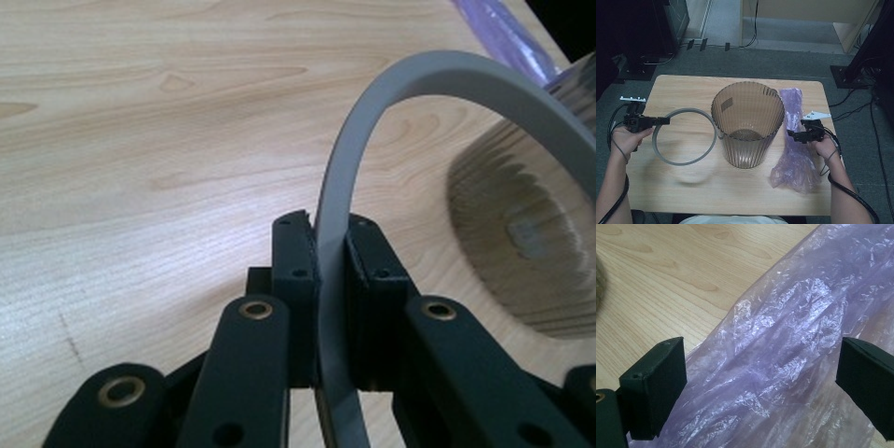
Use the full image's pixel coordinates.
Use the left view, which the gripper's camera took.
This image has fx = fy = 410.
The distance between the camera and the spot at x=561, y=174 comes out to 24.1 centimetres.
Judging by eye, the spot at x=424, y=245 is 27.4 centimetres from the camera.
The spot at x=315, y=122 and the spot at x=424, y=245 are 11.0 centimetres apart.
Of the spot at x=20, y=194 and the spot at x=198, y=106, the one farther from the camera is the spot at x=198, y=106.
